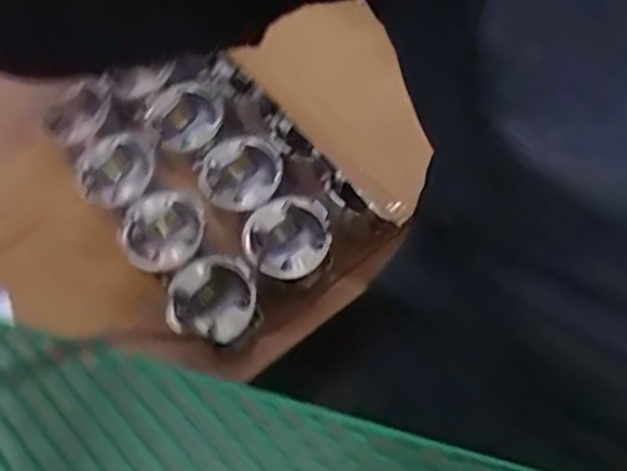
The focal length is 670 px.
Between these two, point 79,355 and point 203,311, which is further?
point 203,311

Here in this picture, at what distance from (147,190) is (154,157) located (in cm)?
5.7

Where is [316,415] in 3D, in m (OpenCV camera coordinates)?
(0.001, 0.080, 0.298)

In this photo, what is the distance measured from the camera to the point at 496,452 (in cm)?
45.9

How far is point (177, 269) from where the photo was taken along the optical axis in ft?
2.83

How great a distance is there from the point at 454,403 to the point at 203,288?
452 mm

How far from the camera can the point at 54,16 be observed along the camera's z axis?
0.22m

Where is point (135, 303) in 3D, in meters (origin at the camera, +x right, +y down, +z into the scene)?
(-0.288, 0.109, 1.067)

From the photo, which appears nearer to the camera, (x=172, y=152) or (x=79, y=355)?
(x=79, y=355)

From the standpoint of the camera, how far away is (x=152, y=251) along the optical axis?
881 mm

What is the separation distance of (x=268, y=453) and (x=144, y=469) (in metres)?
0.05

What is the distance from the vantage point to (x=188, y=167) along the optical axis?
3.136 ft

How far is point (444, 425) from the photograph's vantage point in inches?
18.34

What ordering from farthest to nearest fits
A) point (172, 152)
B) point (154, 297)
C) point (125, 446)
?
point (154, 297)
point (172, 152)
point (125, 446)

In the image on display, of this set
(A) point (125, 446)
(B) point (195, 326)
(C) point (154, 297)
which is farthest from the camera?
(C) point (154, 297)

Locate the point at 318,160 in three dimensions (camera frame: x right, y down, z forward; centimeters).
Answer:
(0.7, -10.3, 91.4)

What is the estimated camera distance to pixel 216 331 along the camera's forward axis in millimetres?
815

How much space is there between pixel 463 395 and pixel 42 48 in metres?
0.36

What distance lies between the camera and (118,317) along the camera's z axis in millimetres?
1045

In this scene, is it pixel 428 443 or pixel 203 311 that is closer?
pixel 428 443

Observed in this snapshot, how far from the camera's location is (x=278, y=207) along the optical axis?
0.89 meters

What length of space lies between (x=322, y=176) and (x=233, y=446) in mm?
640

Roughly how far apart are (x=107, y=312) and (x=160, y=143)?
0.28 metres
